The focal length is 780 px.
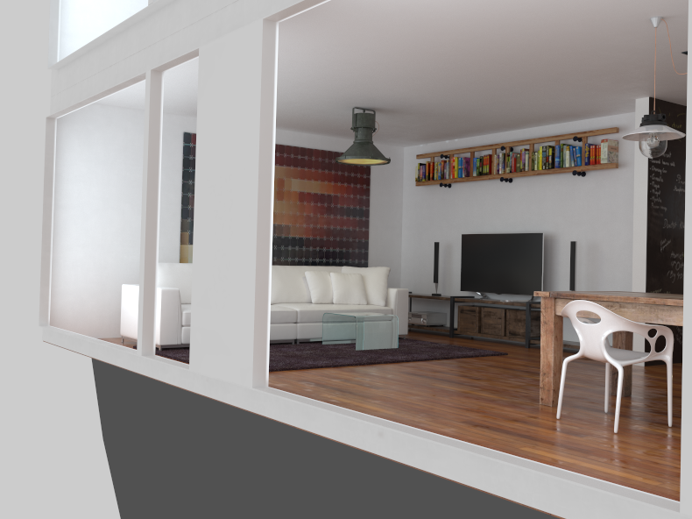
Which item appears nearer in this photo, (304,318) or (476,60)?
(476,60)

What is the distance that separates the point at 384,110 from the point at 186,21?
10.6ft

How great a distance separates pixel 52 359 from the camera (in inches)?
356

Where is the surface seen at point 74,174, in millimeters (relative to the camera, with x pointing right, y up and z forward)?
(-2857, 897, 8021)

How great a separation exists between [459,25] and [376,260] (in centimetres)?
555

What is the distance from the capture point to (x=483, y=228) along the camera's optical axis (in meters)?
9.66

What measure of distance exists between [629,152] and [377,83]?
9.52 ft

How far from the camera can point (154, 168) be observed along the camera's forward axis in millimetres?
5633

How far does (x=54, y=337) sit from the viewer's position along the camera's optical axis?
7.52 m

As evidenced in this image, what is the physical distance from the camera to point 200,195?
493 centimetres

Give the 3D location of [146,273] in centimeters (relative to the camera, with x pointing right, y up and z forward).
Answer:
(-145, -10, 561)

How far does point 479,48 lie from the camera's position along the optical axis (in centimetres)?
581

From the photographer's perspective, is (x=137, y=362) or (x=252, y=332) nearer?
(x=252, y=332)

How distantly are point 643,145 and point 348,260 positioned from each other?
18.4 ft

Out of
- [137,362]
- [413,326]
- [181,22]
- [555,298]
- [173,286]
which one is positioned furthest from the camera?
[413,326]

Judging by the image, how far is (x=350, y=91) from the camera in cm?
736

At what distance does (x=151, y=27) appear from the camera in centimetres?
586

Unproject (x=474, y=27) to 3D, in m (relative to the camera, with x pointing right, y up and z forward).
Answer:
(0.87, 1.58, 5.30)

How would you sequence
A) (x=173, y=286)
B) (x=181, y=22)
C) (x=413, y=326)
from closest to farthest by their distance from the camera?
1. (x=181, y=22)
2. (x=173, y=286)
3. (x=413, y=326)

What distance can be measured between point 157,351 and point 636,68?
15.6 ft

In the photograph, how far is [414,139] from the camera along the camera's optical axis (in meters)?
10.2

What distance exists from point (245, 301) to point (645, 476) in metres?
2.23

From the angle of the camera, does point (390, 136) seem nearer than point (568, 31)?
No
